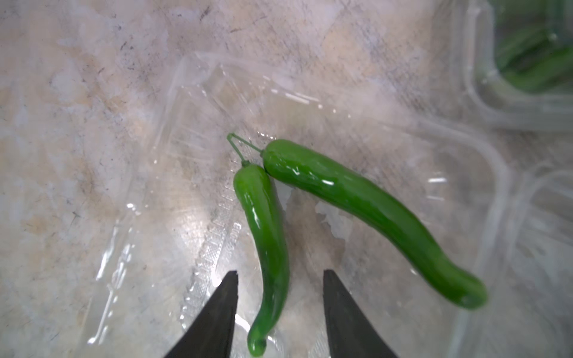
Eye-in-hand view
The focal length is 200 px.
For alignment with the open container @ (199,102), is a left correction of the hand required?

yes

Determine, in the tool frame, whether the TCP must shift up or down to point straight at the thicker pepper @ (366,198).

Go up.

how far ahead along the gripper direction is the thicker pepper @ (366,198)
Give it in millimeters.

Around 10 millimeters to go.

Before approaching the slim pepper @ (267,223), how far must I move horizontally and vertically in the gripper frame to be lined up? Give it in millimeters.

To center the slim pepper @ (267,223) on the tool axis, the gripper moves 6 millimeters to the left and 25 millimeters up.

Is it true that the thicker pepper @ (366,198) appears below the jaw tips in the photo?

No.

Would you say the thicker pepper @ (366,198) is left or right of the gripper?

Should be right.

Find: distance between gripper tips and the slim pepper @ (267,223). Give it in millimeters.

Something like 29 millimeters.

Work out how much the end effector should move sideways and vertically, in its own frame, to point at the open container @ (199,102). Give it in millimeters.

Shift 57 millimeters to the left and 66 millimeters up.

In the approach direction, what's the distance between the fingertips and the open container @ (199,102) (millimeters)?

81 millimeters.

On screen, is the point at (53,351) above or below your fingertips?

In the picture, the point at (53,351) is below the fingertips.

